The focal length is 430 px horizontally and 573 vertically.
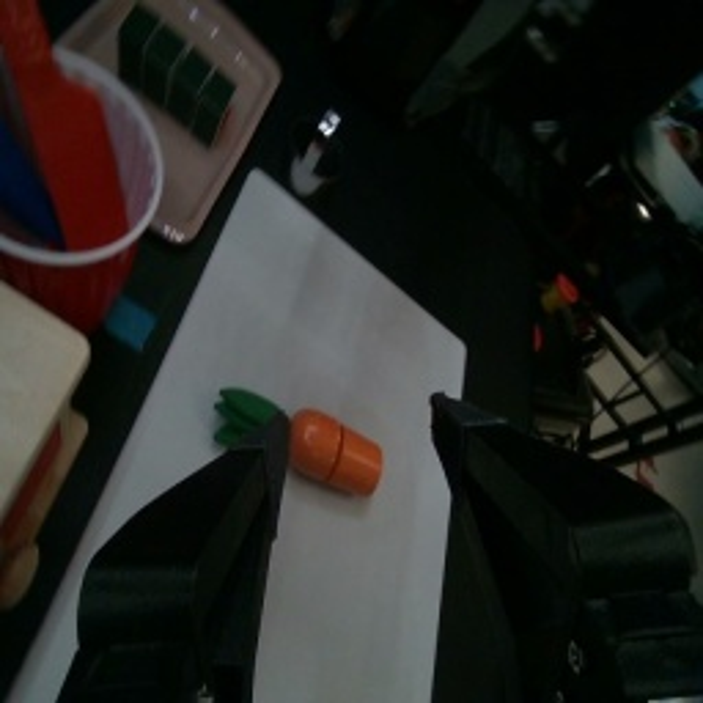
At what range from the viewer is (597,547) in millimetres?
72

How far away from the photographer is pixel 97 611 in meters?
0.069

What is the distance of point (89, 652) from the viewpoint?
6.9 centimetres

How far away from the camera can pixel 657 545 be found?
7.2cm

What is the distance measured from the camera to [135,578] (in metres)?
0.070

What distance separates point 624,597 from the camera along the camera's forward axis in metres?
0.072

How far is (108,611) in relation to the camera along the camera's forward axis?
0.069 metres

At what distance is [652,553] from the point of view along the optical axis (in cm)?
7.2

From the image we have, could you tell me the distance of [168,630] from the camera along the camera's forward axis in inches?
2.72
